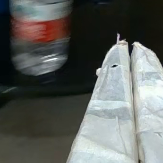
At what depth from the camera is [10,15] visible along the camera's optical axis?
56.0 centimetres

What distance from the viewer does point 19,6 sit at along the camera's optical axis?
370mm

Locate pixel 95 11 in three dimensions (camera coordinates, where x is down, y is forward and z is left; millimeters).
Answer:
(-141, 607, -28)

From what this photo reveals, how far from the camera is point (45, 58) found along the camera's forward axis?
0.434 m

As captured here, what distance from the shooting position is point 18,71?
456mm

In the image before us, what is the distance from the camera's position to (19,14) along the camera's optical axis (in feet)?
1.237

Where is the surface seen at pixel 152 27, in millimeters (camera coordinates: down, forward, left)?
(-105, 588, -140)

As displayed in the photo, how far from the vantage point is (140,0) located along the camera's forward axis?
66.2cm

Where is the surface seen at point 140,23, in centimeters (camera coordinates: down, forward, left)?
(-11.3, 59.1, -11.6)

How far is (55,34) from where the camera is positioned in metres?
0.408

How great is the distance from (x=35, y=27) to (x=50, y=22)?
0.020 meters

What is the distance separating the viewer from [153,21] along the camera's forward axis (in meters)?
0.603

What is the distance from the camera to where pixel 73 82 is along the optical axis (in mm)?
451
